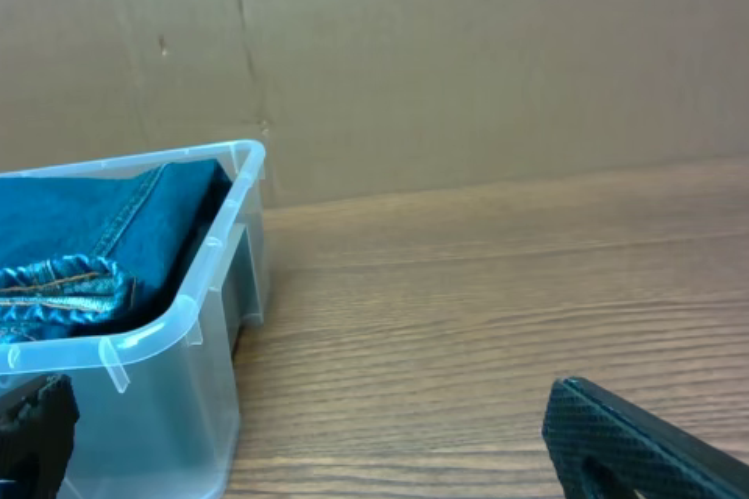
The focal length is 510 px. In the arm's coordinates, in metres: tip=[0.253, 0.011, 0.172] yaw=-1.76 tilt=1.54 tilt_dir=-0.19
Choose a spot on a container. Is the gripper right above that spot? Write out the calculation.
Container: pixel (152, 375)
Where the gripper would land: below the picture
Error right in the picture: about -0.081 m
Error up in the picture: about 0.097 m
Picture right, in the arm's axes = (cos(yaw), sin(yaw)) = (cos(-1.76), sin(-1.76)) = (-0.188, -0.982)
Picture up, in the arm's axes = (-sin(yaw), cos(yaw)) = (0.982, -0.188)
Move = error right * picture right + error up * picture up = -0.081 * (-0.188, -0.982) + 0.097 * (0.982, -0.188) = (0.110, 0.061) m
New position = tip + move = (0.253, 0.011) + (0.110, 0.061) = (0.363, 0.072) m
Distance to move = sqrt(0.110^2 + 0.061^2) = 0.126 m
Lined up (within 0.02 m)? 0.126 >= 0.02, so no
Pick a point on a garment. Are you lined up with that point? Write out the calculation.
Garment: pixel (10, 259)
Where the gripper would land: below the picture
Error right in the picture: about -0.183 m
Error up in the picture: about 0.180 m
Picture right, in the arm's axes = (cos(yaw), sin(yaw)) = (cos(-1.76), sin(-1.76)) = (-0.188, -0.982)
Picture up, in the arm's axes = (-sin(yaw), cos(yaw)) = (0.982, -0.188)
Move = error right * picture right + error up * picture up = -0.183 * (-0.188, -0.982) + 0.180 * (0.982, -0.188) = (0.211, 0.146) m
New position = tip + move = (0.253, 0.011) + (0.211, 0.146) = (0.464, 0.157) m
Distance to move = sqrt(0.211^2 + 0.146^2) = 0.257 m
Lined up (within 0.02 m)? 0.257 >= 0.02, so no
